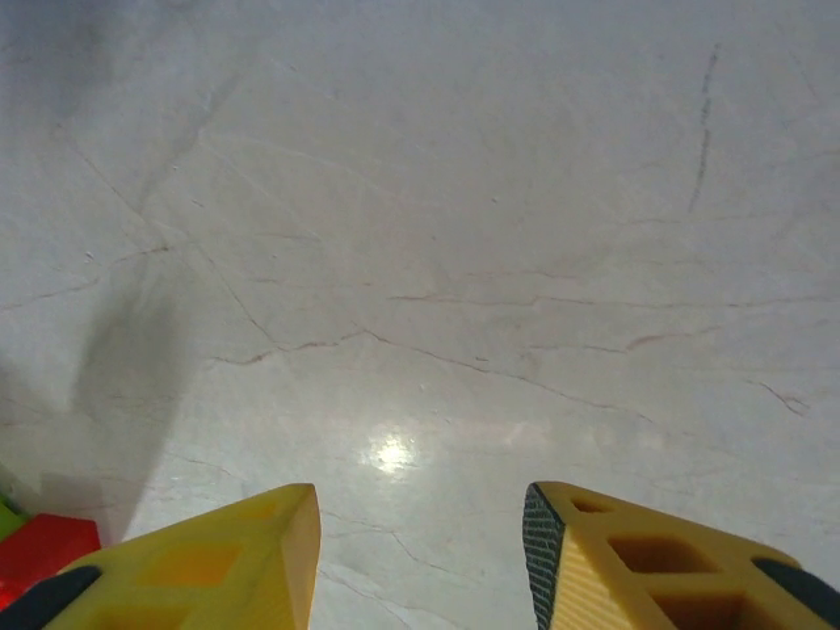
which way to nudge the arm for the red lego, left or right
Left.

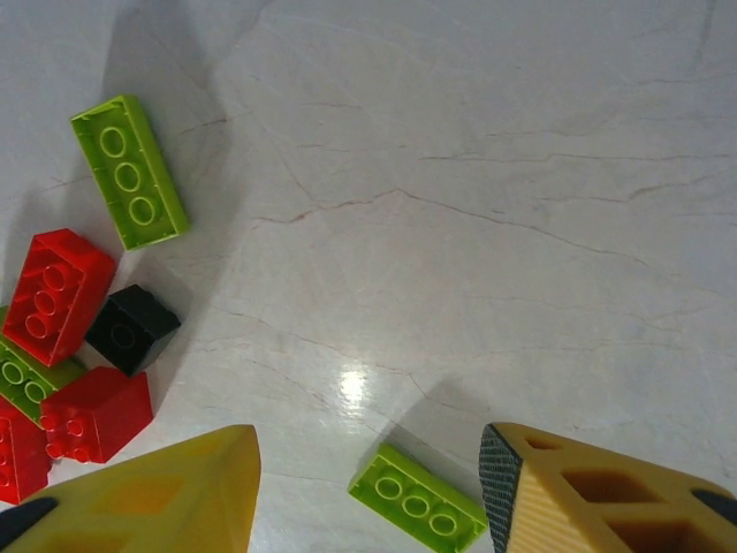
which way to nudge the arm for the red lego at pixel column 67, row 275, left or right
Left.

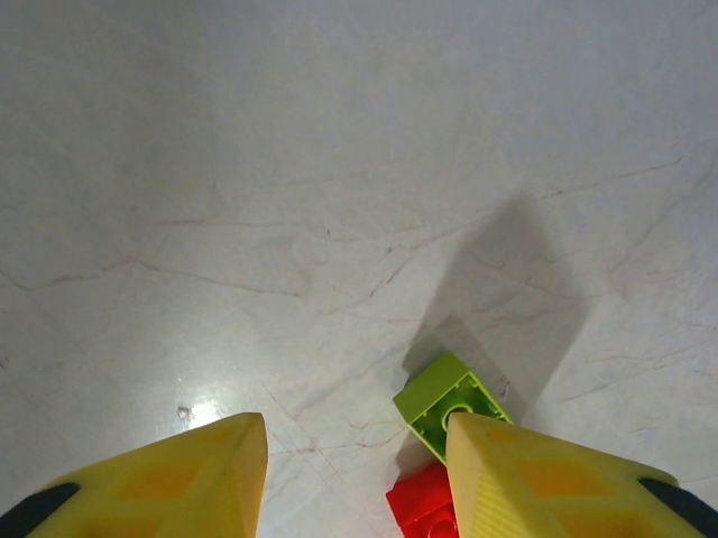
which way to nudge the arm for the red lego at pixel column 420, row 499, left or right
Right.

